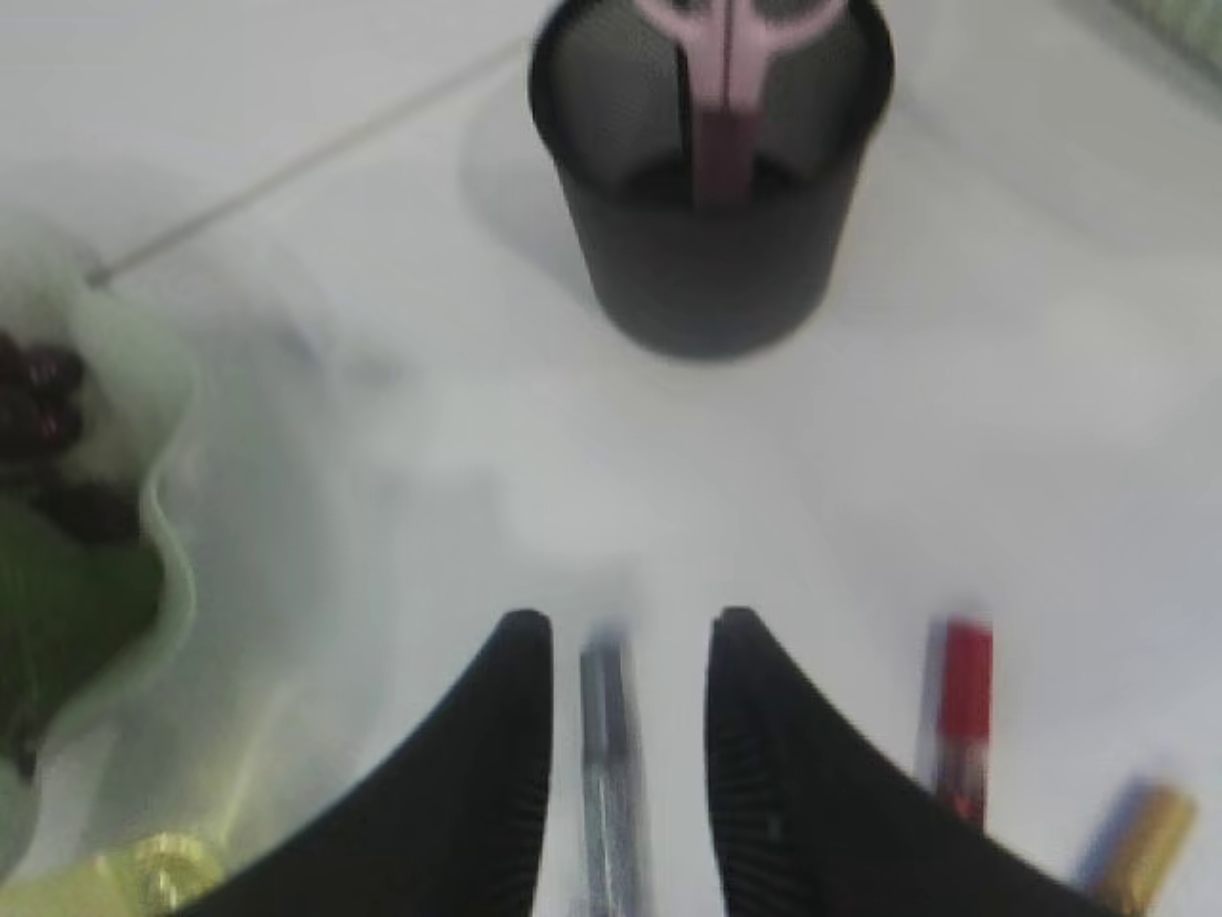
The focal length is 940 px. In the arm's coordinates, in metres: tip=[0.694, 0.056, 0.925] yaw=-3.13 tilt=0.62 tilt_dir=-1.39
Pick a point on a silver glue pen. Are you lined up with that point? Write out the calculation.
Silver glue pen: at (606, 765)
Where the gripper would land if lowered vertically: (684, 680)
Gap right in the image ≈ -0.022 m
Gap up in the image ≈ -0.023 m
Image right, in the arm's axes = (cos(yaw), sin(yaw)) = (cos(-3.13), sin(-3.13)) = (-1.000, -0.012)
Image up, in the arm's axes = (-sin(yaw), cos(yaw)) = (0.012, -1.000)
Move = gap right × image right + gap up × image up = -0.022 × (-1.000, -0.012) + (-0.023) × (0.012, -1.000) = (0.022, 0.023) m
New position = tip + move = (0.694, 0.056) + (0.022, 0.023) = (0.716, 0.079) m
Distance to move = √(0.022² + 0.023²) = 0.032 m
Lined up (within 0.02 m)? 0.032 ≥ 0.02, so no
